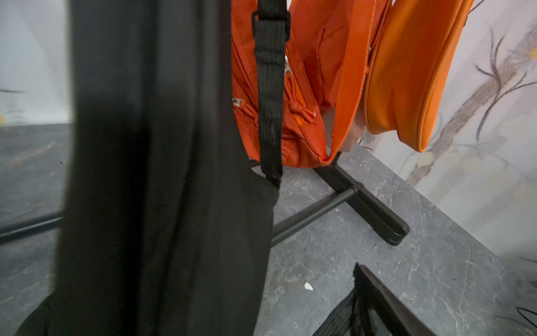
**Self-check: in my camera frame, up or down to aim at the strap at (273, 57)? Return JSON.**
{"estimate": "up"}

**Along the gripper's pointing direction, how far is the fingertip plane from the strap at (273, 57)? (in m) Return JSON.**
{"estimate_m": 0.121}

